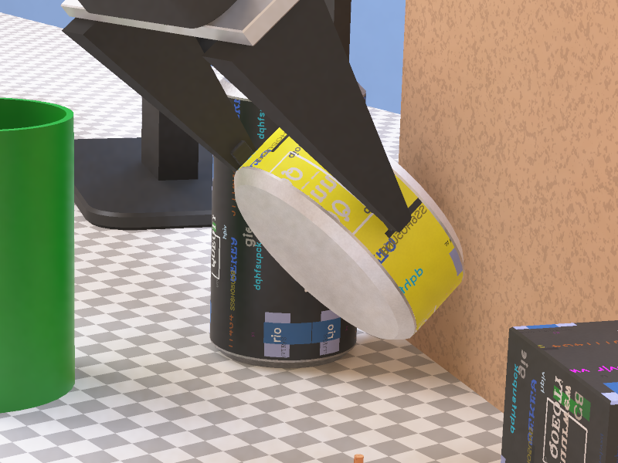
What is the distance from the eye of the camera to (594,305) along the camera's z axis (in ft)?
2.02

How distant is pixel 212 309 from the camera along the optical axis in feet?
2.46

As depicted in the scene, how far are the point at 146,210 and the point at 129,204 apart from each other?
0.02m

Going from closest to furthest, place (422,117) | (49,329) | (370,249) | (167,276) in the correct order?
1. (370,249)
2. (49,329)
3. (422,117)
4. (167,276)

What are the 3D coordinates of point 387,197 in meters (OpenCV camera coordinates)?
(0.025, -0.011, 0.546)

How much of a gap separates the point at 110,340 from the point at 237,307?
0.07 meters

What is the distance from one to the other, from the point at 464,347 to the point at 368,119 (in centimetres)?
21.3

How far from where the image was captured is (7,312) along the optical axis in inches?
26.11

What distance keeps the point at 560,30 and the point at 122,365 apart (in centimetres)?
24.3

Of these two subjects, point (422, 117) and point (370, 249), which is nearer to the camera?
point (370, 249)

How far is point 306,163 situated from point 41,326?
6.38 inches

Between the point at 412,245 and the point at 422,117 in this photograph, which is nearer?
the point at 412,245

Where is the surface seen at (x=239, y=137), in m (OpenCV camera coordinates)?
(-0.025, -0.035, 0.623)

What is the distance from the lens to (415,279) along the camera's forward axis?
569 millimetres

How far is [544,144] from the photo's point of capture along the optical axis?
64.3 cm

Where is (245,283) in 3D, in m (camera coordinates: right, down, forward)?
(-0.027, 0.022, 0.727)

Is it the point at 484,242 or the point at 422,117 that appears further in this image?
the point at 422,117

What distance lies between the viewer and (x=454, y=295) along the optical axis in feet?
2.39

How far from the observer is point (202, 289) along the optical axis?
2.787 feet

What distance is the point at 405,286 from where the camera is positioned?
567mm

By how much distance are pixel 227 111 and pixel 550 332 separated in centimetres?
15.7

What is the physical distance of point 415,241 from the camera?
565mm

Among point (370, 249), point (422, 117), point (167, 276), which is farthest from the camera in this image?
point (167, 276)
